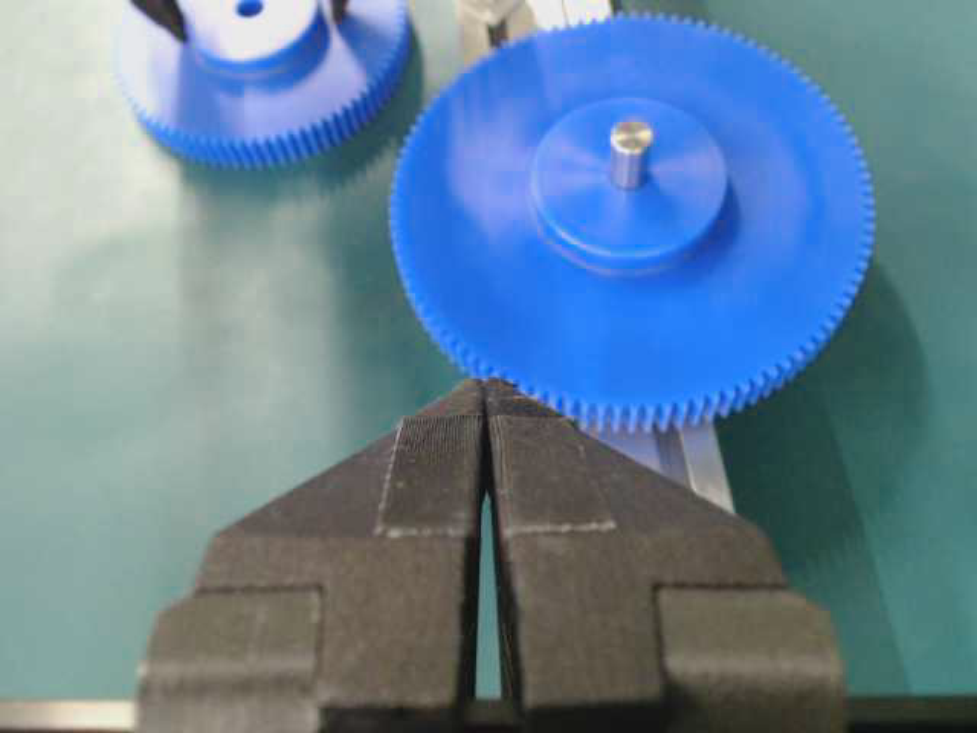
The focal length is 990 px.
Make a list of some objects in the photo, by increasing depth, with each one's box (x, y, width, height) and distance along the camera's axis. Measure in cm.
1. blue plastic gear: [391, 17, 484, 414]; 29.0 cm
2. blue plastic gear: [116, 0, 295, 168]; 38.3 cm

